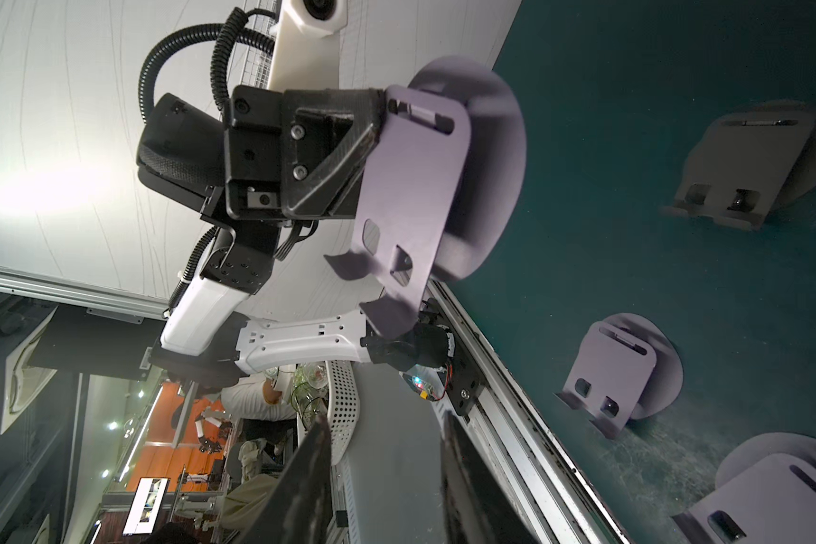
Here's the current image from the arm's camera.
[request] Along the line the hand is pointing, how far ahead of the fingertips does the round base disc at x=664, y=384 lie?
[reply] Roughly 13 cm ahead of the tips.
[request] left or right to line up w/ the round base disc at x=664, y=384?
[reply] right
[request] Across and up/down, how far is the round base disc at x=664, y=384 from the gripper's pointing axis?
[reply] You'd move 23 cm right and 12 cm down.
